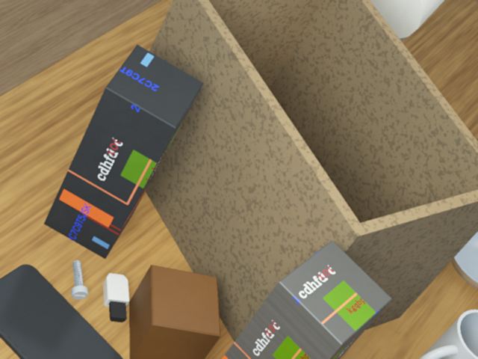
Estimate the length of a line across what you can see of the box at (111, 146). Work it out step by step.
Physical size ≈ 7.1 cm
Opposite edges: (85, 132), (156, 171)
Size in the image = √((156 − 85)² + (171 − 132)²) = 81 px
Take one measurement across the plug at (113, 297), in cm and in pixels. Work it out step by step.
Physical size ≈ 2.3 cm
Opposite edges: (104, 297), (128, 297)
Size in the image = 128 − 104 = 24 px
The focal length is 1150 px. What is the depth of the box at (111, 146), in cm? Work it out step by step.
Depth = focal length × physical size / size in the image = 1150 × 7.1 / 81 = 100.8 cm
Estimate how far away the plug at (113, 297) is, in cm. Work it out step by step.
Depth = focal length × physical size / size in the image = 1150 × 2.3 / 24 = 110.2 cm
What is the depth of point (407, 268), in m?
1.07
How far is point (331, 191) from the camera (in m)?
0.95
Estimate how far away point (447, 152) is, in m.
1.09
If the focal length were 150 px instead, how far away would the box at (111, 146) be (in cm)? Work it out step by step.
Depth = focal length × physical size / size in the image = 150 × 7.1 / 81 = 13.1 cm
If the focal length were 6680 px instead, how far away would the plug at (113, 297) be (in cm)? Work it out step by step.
Depth = focal length × physical size / size in the image = 6680 × 2.3 / 24 = 640.2 cm
